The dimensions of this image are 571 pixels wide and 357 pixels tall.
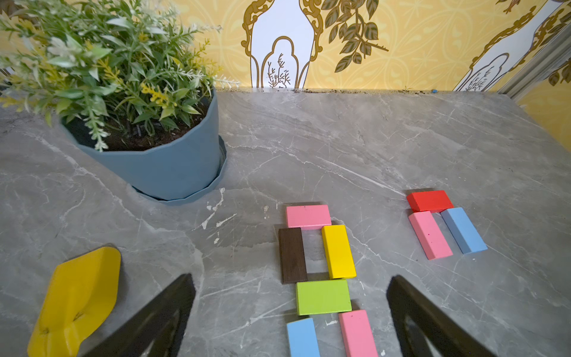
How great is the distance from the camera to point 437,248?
272 mm

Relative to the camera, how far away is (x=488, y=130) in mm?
449

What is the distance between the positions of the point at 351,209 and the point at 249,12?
13.98 inches

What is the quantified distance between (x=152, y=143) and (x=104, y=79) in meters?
0.074

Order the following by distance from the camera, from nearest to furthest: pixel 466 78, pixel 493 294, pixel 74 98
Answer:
pixel 74 98
pixel 493 294
pixel 466 78

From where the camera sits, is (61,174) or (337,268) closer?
(337,268)

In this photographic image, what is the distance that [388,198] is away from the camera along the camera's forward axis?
0.320 metres

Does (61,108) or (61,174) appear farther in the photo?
(61,174)

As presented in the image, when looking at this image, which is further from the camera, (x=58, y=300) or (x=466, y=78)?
(x=466, y=78)

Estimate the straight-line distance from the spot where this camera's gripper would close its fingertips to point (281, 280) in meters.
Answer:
0.160

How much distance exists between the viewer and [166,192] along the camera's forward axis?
0.235 m

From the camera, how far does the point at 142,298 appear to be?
0.706 ft

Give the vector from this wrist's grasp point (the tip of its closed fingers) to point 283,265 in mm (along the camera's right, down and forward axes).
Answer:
(-4, 53, 142)

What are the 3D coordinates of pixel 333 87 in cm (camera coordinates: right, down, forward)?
(11.4, -19.3, 48.7)

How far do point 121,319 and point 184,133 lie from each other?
19.1 cm

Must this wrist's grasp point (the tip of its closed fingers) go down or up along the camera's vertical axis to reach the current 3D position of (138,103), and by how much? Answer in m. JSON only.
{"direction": "up", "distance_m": 0.103}

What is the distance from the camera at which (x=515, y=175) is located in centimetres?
38.0

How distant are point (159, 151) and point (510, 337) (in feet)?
1.394

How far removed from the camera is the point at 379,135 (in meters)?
0.397

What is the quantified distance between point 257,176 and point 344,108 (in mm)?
246

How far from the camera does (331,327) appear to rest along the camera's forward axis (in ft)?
0.724

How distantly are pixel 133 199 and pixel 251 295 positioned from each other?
200mm

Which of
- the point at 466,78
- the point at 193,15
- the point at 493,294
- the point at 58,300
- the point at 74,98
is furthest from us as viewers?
the point at 466,78

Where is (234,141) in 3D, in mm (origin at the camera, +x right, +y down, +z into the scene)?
(-91, -51, 346)

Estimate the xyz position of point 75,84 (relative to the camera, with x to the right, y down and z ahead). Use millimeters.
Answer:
(-156, -60, 147)

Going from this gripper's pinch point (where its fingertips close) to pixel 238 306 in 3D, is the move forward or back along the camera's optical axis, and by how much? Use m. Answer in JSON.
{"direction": "forward", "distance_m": 0.127}

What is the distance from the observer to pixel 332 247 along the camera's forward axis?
0.253m
